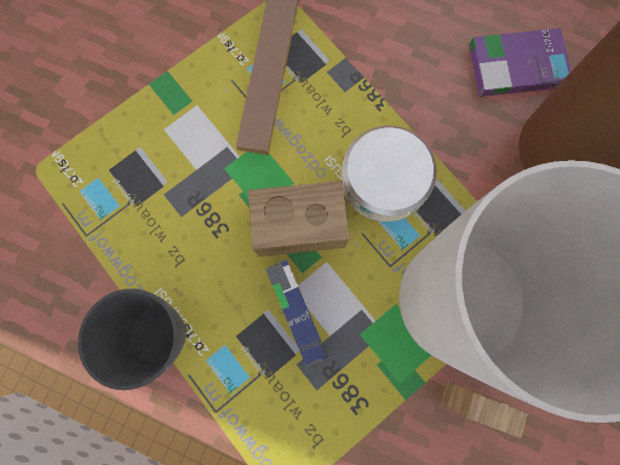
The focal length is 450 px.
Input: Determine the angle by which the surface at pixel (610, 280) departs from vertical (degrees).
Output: 2
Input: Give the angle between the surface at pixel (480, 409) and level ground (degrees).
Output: 0
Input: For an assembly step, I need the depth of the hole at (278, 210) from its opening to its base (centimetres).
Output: 0.4
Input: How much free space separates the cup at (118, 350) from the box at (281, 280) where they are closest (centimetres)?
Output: 8.0
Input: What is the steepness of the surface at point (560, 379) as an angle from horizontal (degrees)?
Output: 88
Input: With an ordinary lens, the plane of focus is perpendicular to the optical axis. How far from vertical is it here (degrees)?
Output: 79
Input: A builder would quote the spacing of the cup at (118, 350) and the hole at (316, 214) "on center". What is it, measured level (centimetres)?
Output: 17.6
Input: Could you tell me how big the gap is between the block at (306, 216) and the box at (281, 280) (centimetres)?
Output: 1.0
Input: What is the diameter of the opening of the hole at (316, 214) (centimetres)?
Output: 1.9
